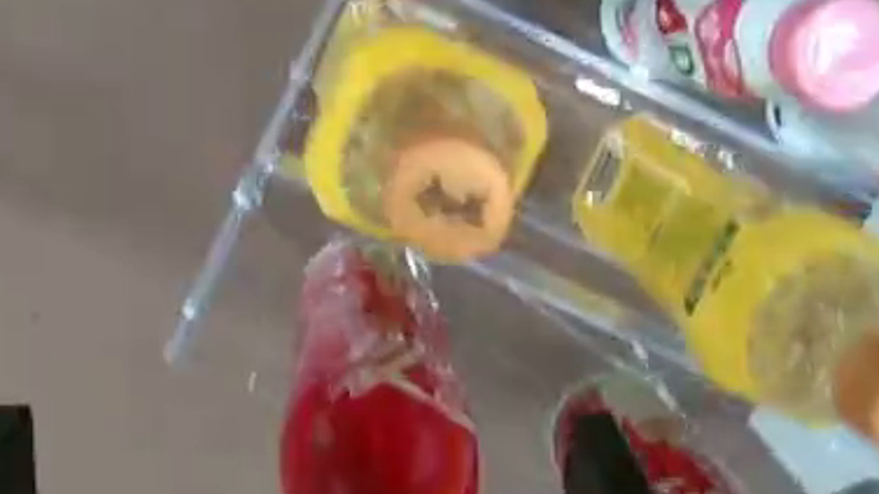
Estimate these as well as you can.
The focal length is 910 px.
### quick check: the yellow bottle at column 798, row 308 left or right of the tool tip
Right, no doubt.

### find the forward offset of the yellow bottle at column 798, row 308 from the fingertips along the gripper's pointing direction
0.096 meters ahead.

